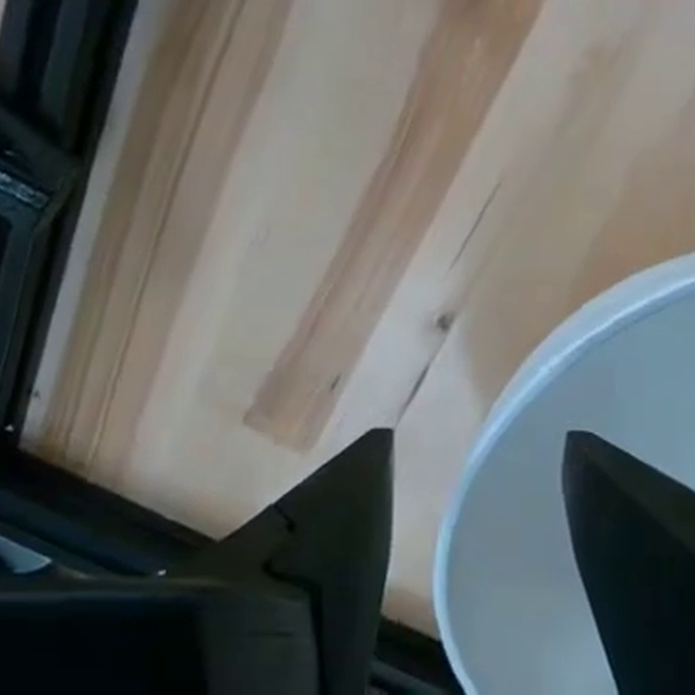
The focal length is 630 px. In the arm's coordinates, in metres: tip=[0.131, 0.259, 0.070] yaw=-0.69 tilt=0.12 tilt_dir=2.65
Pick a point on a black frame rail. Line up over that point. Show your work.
Black frame rail: pixel (14, 138)
Where the gripper would land: (500, 312)
Gap right in the image ~ -0.124 m
Gap up in the image ~ 0.051 m
Image right, in the arm's axes = (cos(yaw), sin(yaw)) = (cos(-0.69), sin(-0.69)) = (0.771, -0.637)
Image up, in the arm's axes = (-sin(yaw), cos(yaw)) = (0.637, 0.771)
Move = gap right * image right + gap up * image up = -0.124 * (0.771, -0.637) + 0.051 * (0.637, 0.771) = (-0.063, 0.118) m
Goal = tip + move = (0.131, 0.259) + (-0.063, 0.118) = (0.068, 0.377) m
Length of the move = sqrt((-0.063)**2 + 0.118**2) = 0.134 m
Lined up before moving (within 0.02 m)? 0.134 >= 0.02, so no
